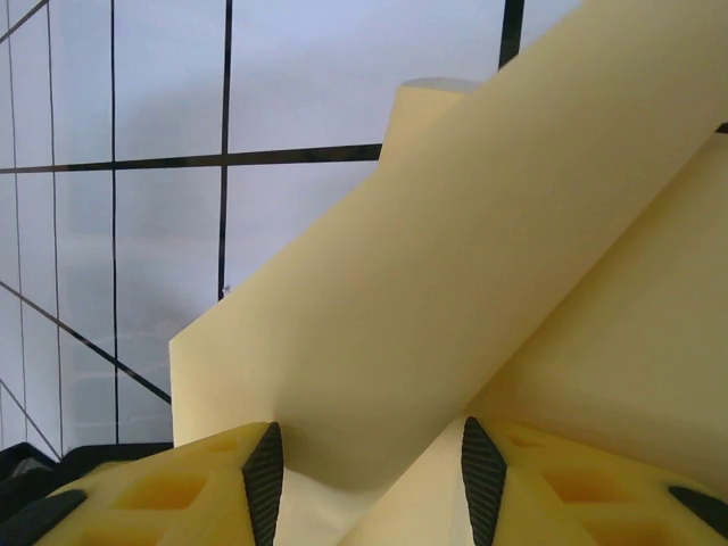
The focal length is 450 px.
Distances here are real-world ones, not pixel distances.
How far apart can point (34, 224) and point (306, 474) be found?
1.071 feet

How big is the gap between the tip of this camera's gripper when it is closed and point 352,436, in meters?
0.005

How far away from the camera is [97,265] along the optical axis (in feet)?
0.792

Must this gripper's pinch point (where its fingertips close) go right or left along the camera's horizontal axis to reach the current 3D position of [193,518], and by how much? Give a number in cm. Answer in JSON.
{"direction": "left", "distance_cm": 2.4}

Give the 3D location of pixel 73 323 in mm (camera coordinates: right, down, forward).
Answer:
(-180, 28, 277)

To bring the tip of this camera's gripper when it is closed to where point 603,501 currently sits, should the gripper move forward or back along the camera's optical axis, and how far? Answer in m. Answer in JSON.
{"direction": "back", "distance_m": 0.027}

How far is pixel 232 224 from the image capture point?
152 millimetres

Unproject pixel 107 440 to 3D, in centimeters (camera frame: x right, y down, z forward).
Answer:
(-14.3, 9.1, 24.8)

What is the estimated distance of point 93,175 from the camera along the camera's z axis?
237 mm

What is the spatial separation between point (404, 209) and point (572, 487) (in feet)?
0.180

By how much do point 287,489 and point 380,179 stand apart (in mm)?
75

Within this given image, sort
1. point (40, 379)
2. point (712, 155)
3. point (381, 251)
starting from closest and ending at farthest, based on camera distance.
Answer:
1. point (712, 155)
2. point (381, 251)
3. point (40, 379)

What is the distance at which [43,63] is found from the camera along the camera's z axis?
28.2 centimetres

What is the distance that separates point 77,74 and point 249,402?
0.236 metres

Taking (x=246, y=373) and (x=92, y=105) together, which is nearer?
(x=246, y=373)

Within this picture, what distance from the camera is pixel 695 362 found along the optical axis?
7.0 centimetres

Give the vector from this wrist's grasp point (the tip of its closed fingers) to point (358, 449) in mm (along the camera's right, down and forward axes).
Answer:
(-3, 2, 2)

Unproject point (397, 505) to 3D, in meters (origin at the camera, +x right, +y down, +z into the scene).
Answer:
(0.008, 0.056, 0.111)

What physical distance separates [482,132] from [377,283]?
0.034 meters

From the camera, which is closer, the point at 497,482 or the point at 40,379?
the point at 497,482

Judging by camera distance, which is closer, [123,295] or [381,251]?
[381,251]

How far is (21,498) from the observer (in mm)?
129

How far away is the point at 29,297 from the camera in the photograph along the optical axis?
1.134 feet

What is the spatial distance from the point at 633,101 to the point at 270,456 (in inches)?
3.38

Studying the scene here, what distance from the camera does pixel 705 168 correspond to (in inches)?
2.64

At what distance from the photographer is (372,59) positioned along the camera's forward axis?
0.355 ft

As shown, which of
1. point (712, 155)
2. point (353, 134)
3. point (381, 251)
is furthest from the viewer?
point (353, 134)
